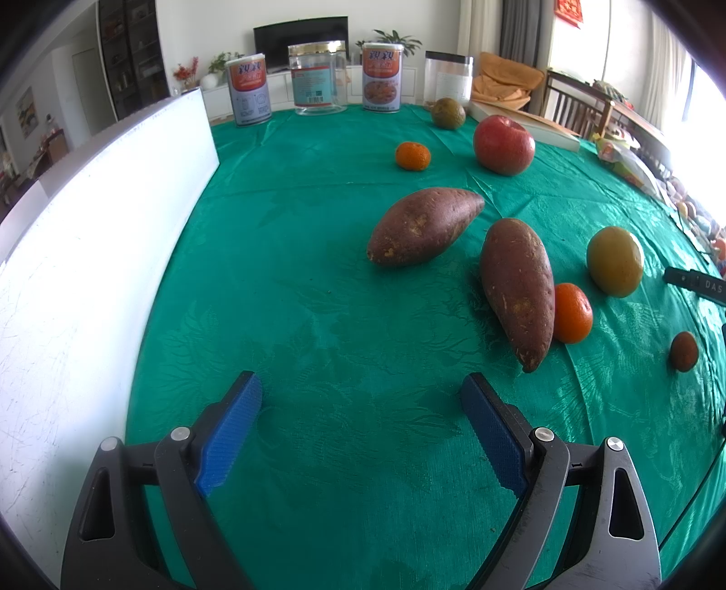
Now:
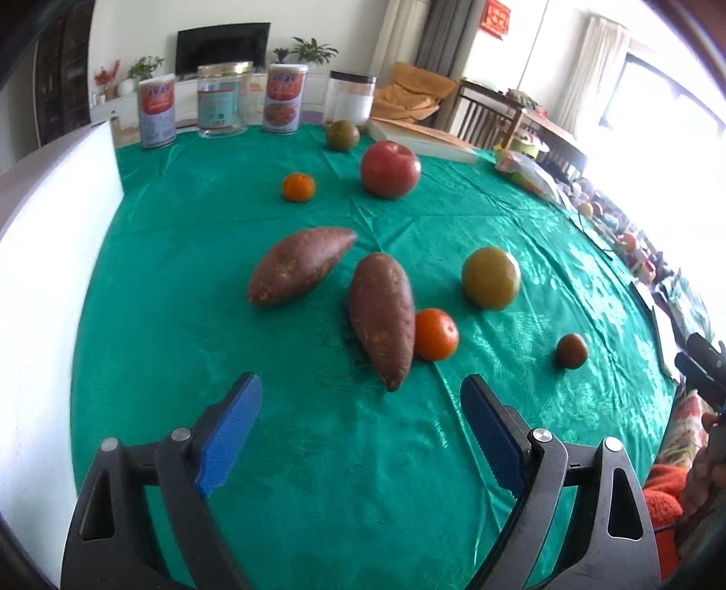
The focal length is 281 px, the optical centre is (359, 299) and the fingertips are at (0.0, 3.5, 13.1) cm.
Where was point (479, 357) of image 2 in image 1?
[605, 346]
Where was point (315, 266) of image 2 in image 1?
[446, 225]
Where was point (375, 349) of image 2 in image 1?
[516, 320]
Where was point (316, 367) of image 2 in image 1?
[443, 339]
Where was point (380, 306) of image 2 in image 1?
[521, 271]
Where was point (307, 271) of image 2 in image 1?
[437, 230]
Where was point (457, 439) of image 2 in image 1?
[583, 435]
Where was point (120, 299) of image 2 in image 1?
[211, 256]
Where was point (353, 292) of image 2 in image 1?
[486, 257]
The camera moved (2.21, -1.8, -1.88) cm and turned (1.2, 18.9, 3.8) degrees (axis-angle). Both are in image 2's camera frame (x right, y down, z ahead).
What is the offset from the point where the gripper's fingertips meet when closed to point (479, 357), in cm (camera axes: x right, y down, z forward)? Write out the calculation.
In image 1: (605, 346)
Lens distortion: large, but it has little effect on this depth
Without the rotation = (605, 346) rotated by (-1.2, -18.9, -3.8) degrees = (477, 332)
Shift in y = 332 - 357 = -25 px
Pixels from centre = 332 - 299 = 33 px
Depth = (focal length * move down - pixels from centre * move ahead) / shift = (281 * (-1.8) - 33 * (-1.88)) / (-25) = (-505.8 - (-62.04)) / (-25) = -443.76 / (-25) = 17.8 cm
Right of the camera: about 8.3 cm
Down from the camera: about 4.0 cm
Offset = (right, down, depth) - fingertips = (8.3, 4.0, 17.8) - (0.0, 3.5, 13.1) = (8.3, 0.5, 4.7) cm
Between the fingers? no
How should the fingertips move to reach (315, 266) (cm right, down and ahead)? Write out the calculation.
In image 1: (446, 225)
Lens distortion: too large to triangulate
Depth: about 16.7 cm
Right of the camera = (x - centre x) * depth / focal length = (315 - 359) * 16.7 / 281 = -2.6 cm
Down from the camera = (y - centre y) * depth / focal length = (266 - 299) * 16.7 / 281 = -2.0 cm
Offset = (right, down, depth) - fingertips = (-2.6, -2.0, 16.7) - (0.0, 3.5, 13.1) = (-2.6, -5.5, 3.6) cm
Between the fingers? no
